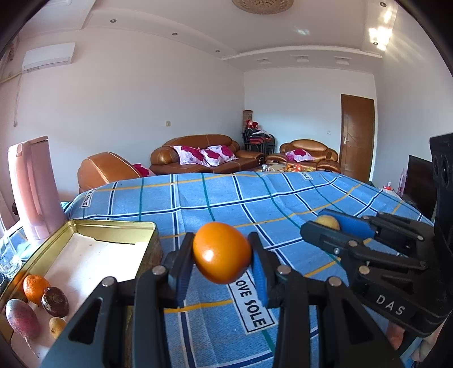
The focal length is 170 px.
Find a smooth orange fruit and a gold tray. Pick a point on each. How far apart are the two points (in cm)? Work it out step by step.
Smooth orange fruit: pixel (222, 252), depth ~ 9.0 cm
Gold tray: pixel (112, 231), depth ~ 24.7 cm
Offset across the image ~ 18.9 cm
Depth offset = 24.7 - 9.0 = 15.7 cm
Straight-line distance = sqrt(offset across the image**2 + depth offset**2) = sqrt(18.9**2 + 15.7**2) = 24.6 cm
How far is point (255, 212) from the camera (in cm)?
37.5
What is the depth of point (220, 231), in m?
0.100
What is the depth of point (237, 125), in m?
4.231
